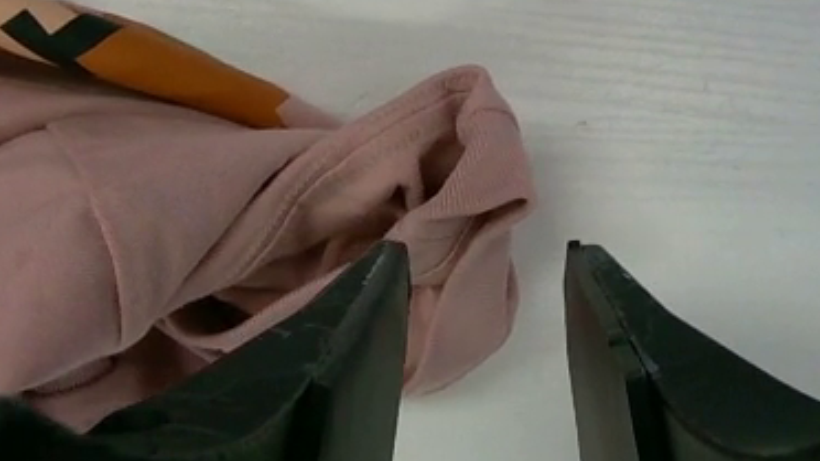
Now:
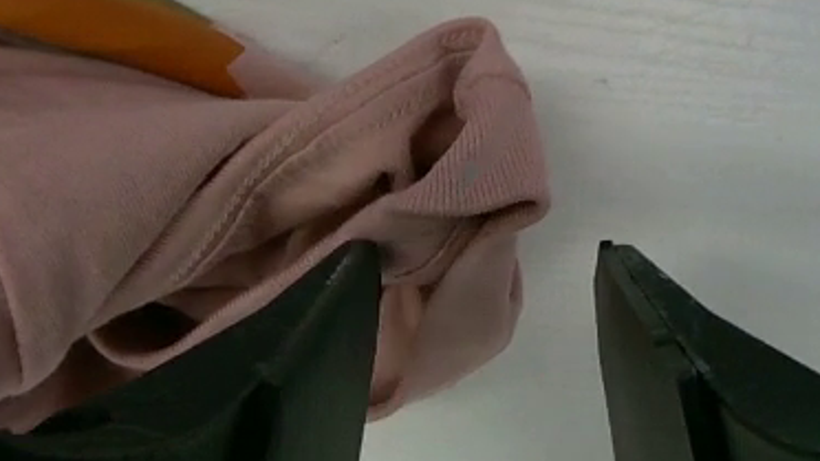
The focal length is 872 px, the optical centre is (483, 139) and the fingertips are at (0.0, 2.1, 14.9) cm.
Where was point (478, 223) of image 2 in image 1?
[479, 224]
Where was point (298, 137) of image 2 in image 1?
[332, 157]
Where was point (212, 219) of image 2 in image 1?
[266, 221]
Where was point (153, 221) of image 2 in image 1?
[221, 218]
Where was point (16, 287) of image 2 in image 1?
[121, 261]
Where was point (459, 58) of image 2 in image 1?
[459, 97]
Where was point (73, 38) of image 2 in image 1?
[159, 89]
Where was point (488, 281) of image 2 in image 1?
[487, 277]
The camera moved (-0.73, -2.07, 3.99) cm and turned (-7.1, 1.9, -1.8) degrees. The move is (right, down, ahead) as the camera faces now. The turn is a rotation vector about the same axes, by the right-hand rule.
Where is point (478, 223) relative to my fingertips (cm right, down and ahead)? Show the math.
In image 1: (479, 224)
Lens distortion: small
Corrected for the turn = (479, 224) rotated by (7.1, -1.9, 1.8) degrees = (449, 115)
Parallax in y = 115 - 223 = -108 px
Pixels from centre = 115 - 139 = -24 px
Depth = (focal length * move down - pixels from centre * move ahead) / parallax = (872 * (-2.07) - (-24) * 3.99) / (-108) = (-1805.04 - (-95.76)) / (-108) = -1709.28 / (-108) = 15.8 cm
Right of the camera = (x - centre x) * depth / focal length = (478 - 483) * 15.8 / 872 = -0.1 cm
Down from the camera = (y - centre y) * depth / focal length = (223 - 139) * 15.8 / 872 = 1.5 cm
Offset = (right, down, depth) - fingertips = (-0.1, 1.5, 15.8) - (0.0, 2.1, 14.9) = (-0.1, -0.6, 0.9) cm
If I closed now, would that point be between the fingertips? maybe
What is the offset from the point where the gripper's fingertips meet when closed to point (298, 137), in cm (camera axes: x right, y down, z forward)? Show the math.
In image 1: (332, 157)
Lens distortion: small
Corrected for the turn = (332, 157) rotated by (7.1, -1.9, 1.8) degrees = (302, 43)
Parallax in y = 43 - 137 = -94 px
Pixels from centre = 43 - 139 = -96 px
Depth = (focal length * move down - pixels from centre * move ahead) / parallax = (872 * (-2.07) - (-96) * 3.99) / (-94) = (-1805.04 - (-383.04)) / (-94) = -1422 / (-94) = 15.1 cm
Right of the camera = (x - centre x) * depth / focal length = (298 - 483) * 15.1 / 872 = -3.2 cm
Down from the camera = (y - centre y) * depth / focal length = (137 - 139) * 15.1 / 872 = 0.0 cm
Offset = (right, down, depth) - fingertips = (-3.2, 0.0, 15.1) - (0.0, 2.1, 14.9) = (-3.2, -2.1, 0.2) cm
If I closed now, would that point be between the fingertips? no
